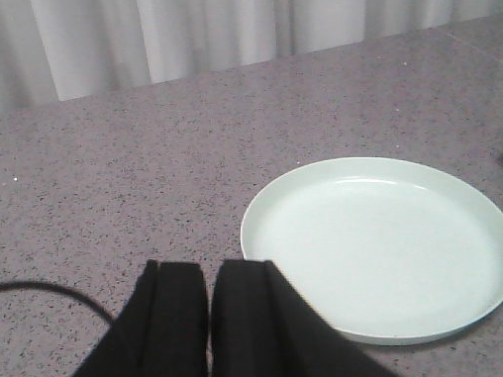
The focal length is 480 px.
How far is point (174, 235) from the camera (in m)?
0.40
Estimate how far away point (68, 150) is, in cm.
53.6
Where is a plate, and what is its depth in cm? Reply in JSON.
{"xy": [399, 253], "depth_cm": 34.7}
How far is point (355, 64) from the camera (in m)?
0.62
